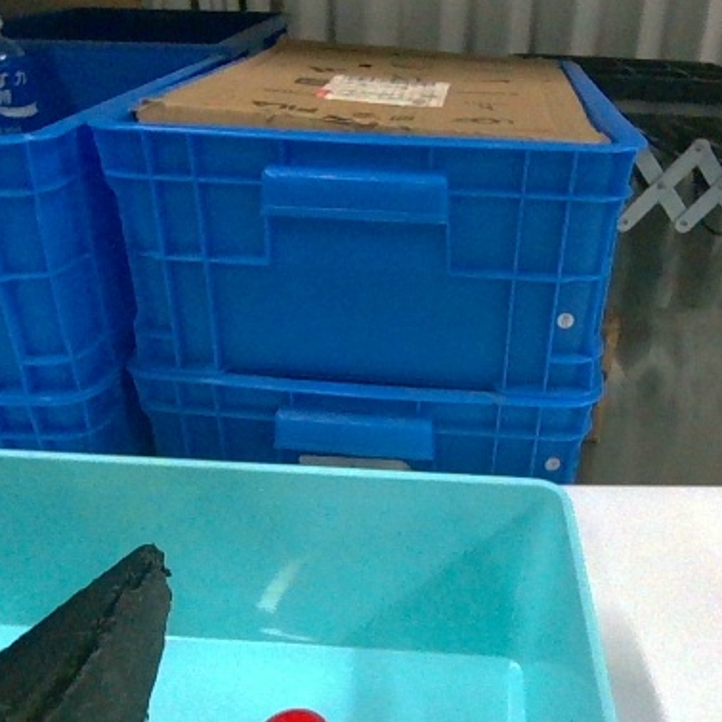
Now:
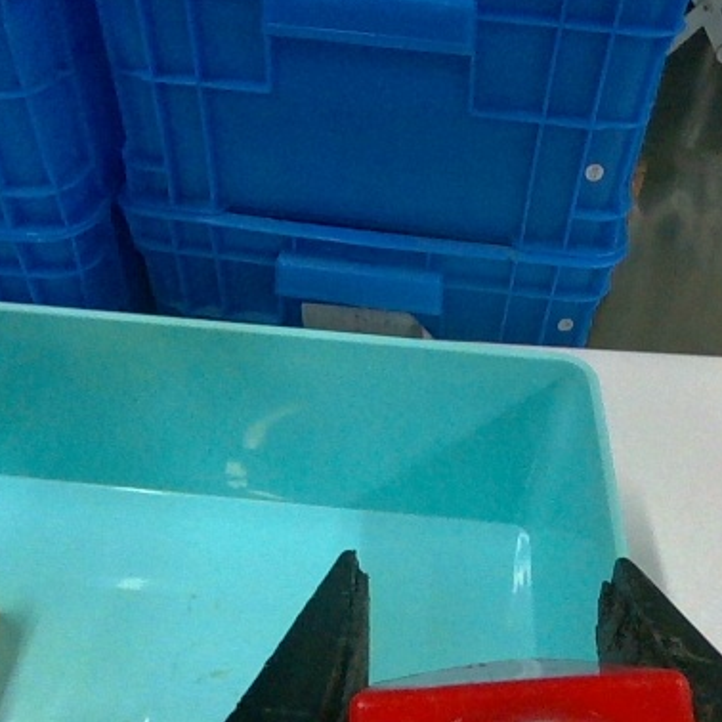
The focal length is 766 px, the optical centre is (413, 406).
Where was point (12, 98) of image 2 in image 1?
[38, 278]
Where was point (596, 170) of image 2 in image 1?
[567, 319]
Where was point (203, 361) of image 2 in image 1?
[206, 500]
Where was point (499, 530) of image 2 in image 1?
[491, 664]
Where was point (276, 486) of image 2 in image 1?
[275, 624]
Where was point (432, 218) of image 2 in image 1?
[419, 369]
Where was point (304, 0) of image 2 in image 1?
[297, 186]
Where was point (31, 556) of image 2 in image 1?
hidden
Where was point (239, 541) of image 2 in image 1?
[240, 681]
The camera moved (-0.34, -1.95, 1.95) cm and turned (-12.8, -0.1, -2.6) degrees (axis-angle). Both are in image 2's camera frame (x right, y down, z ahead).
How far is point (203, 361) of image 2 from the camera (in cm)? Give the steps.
Match in image 1: (206, 500)
Lens distortion: small
With the camera's turn undone = (206, 500) rotated by (12.8, 0.1, 2.6) degrees = (207, 319)
Disparity in y = 319 - 361 = -42 px
Pixels from centre = 319 - 406 = -87 px
Depth = (focal length * move down - pixels from centre * move ahead) / disparity = (766 * (-1.95) - (-87) * 1.95) / (-42) = (-1493.7 - (-169.65)) / (-42) = -1324.05 / (-42) = 31.5 cm
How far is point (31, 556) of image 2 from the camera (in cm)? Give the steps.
Match in image 1: hidden, so can't triangulate
Estimated depth ≈ 33.4 cm
